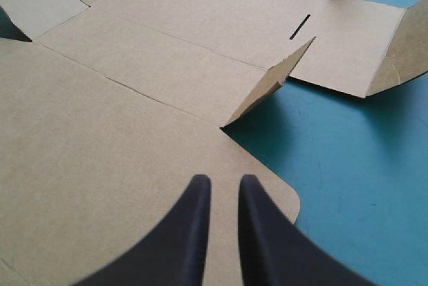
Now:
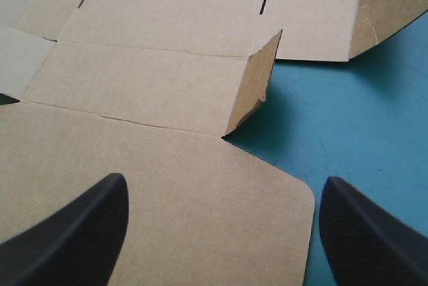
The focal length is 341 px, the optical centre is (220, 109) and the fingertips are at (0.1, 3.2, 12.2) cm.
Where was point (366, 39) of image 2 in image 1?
[388, 80]
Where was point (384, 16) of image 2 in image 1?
[412, 62]
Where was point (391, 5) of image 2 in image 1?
[420, 54]
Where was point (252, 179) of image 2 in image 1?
[239, 172]
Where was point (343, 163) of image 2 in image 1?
[337, 188]
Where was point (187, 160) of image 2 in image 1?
[177, 137]
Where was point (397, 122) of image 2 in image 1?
[399, 165]
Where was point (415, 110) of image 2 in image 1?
[419, 160]
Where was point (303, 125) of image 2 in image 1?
[305, 142]
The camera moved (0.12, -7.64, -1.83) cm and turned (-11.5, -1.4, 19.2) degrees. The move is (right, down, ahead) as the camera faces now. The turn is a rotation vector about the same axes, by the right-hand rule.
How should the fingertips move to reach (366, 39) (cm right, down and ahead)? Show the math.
In image 1: (388, 80)
Lens distortion: small
Corrected for the turn = (388, 80) rotated by (11.5, 1.4, -19.2) degrees = (376, -51)
Shift in y = -51 - 39 = -90 px
Pixels from centre = -51 - 109 = -160 px
Depth = (focal length * move down - pixels from centre * move ahead) / shift = (341 * (-7.64) - (-160) * (-1.83)) / (-90) = (-2605.24 - 292.8) / (-90) = -2898.04 / (-90) = 32.2 cm
Right of the camera = (x - centre x) * depth / focal length = (366 - 220) * 32.2 / 341 = 13.8 cm
Down from the camera = (y - centre y) * depth / focal length = (39 - 109) * 32.2 / 341 = -6.6 cm
From the fingertips = (right, down, depth) - fingertips = (13.8, -6.6, 32.2) - (0.1, 3.2, 12.2) = (13.7, -9.8, 20.0) cm
If I closed now, would that point be between the fingertips? no
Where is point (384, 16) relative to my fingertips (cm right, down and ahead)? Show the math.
In image 1: (412, 62)
Lens distortion: small
Corrected for the turn = (412, 62) rotated by (11.5, 1.4, -19.2) degrees = (397, -80)
Shift in y = -80 - 16 = -96 px
Pixels from centre = -80 - 109 = -189 px
Depth = (focal length * move down - pixels from centre * move ahead) / shift = (341 * (-7.64) - (-189) * (-1.83)) / (-96) = (-2605.24 - 345.87) / (-96) = -2951.11 / (-96) = 30.7 cm
Right of the camera: about 14.7 cm
Down from the camera: about -8.3 cm
From the fingertips = (right, down, depth) - fingertips = (14.7, -8.3, 30.7) - (0.1, 3.2, 12.2) = (14.6, -11.5, 18.5) cm
If I closed now, would that point be between the fingertips? no
